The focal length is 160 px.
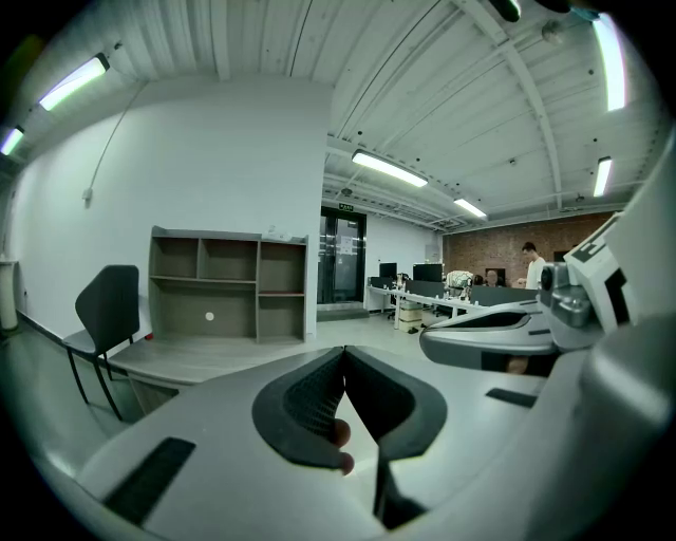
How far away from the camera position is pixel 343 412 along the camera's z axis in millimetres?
412

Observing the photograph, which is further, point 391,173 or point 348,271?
point 348,271

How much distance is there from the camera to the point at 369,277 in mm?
4075

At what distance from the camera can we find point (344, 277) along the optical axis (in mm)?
4001

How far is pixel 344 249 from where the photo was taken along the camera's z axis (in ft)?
13.121

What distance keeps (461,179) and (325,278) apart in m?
3.534

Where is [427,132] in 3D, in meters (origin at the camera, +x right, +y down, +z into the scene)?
(1.105, -1.693, 1.492)

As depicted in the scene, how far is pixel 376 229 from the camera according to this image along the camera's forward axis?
420.2 centimetres

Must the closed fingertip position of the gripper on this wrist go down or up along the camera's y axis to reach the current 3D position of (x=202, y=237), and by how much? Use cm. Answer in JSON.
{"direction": "up", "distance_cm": 20.3}

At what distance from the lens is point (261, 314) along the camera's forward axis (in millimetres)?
870

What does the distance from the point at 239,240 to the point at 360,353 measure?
2.736 feet

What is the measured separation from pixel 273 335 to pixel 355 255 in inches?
133.67

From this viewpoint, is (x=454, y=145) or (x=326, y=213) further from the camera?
(x=326, y=213)

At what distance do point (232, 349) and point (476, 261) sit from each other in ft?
18.291

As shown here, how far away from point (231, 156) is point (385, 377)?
1.250 meters

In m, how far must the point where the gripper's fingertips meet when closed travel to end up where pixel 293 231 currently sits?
0.915

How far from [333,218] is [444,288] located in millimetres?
2913

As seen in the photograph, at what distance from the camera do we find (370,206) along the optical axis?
3.797 meters

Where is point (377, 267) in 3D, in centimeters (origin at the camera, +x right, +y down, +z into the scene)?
(102.9, 1.8, 419.6)

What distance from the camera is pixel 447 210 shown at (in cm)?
366.8

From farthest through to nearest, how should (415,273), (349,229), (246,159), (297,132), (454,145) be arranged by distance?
(349,229)
(415,273)
(454,145)
(297,132)
(246,159)

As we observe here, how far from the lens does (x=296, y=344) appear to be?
803 mm

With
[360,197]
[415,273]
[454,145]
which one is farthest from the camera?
[360,197]

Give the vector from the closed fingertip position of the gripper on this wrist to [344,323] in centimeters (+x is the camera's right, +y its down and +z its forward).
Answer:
(11.3, 114.9, 315.1)

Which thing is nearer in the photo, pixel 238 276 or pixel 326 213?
pixel 238 276

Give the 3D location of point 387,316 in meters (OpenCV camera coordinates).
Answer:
(1.218, 1.255, 3.863)

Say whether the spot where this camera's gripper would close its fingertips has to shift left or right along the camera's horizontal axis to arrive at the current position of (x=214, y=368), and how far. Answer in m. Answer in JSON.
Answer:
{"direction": "left", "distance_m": 0.506}
